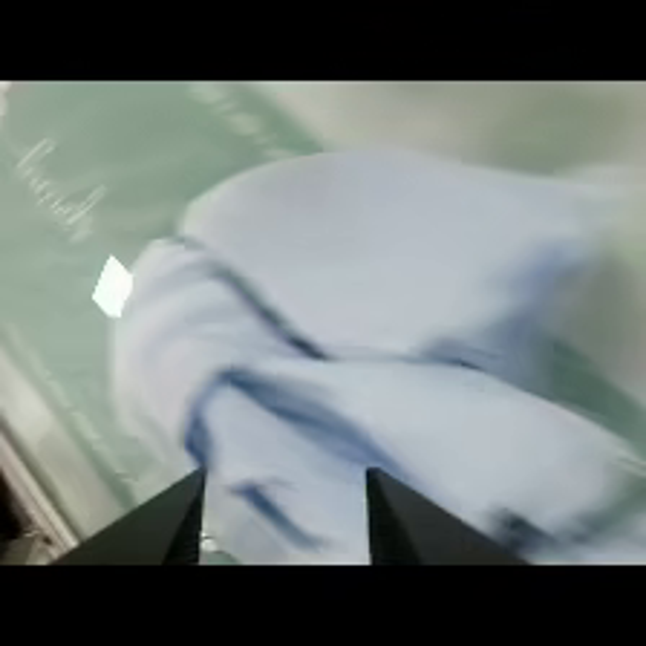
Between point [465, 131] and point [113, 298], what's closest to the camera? point [465, 131]
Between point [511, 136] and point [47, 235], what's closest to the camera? point [511, 136]
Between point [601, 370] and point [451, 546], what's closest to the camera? point [451, 546]
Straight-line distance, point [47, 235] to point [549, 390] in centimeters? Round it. approx. 37 centimetres
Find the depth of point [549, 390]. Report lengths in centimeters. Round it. approx. 29 centimetres
